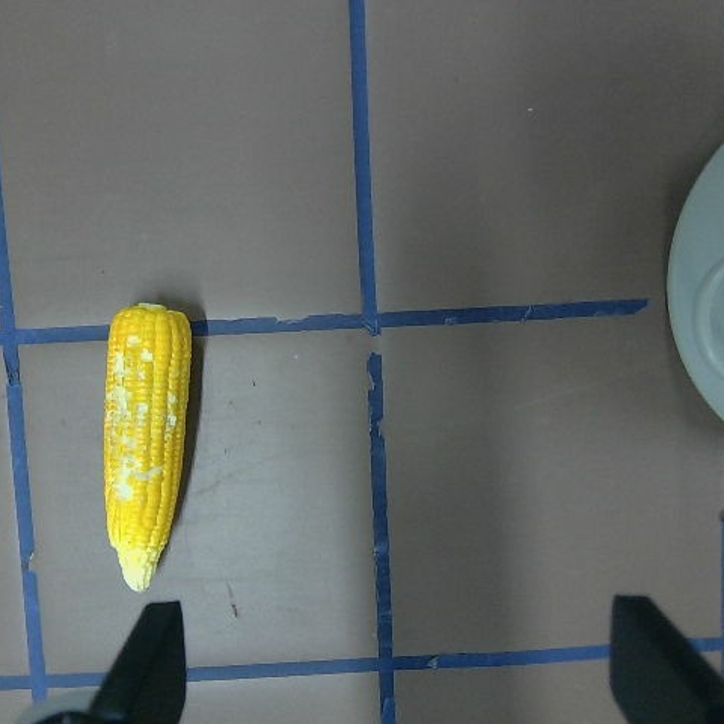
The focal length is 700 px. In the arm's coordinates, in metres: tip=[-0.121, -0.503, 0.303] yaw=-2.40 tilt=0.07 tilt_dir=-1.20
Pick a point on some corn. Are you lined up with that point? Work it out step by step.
Corn: pixel (150, 340)
Going straight down, the gripper lands at: (348, 430)
Gap right in the image ≈ -0.117 m
Gap up in the image ≈ 0.064 m
Image right, in the arm's axes = (cos(yaw), sin(yaw)) = (cos(-2.40), sin(-2.40)) = (-0.737, -0.675)
Image up, in the arm's axes = (-sin(yaw), cos(yaw)) = (0.675, -0.737)
Move = gap right × image right + gap up × image up = -0.117 × (-0.737, -0.675) + 0.064 × (0.675, -0.737) = (0.129, 0.032) m
Target = tip + move = (-0.121, -0.503) + (0.129, 0.032) = (0.008, -0.471) m
Length of the move = √(0.129² + 0.032²) = 0.133 m
Lined up (within 0.02 m)? 0.133 ≥ 0.02, so no
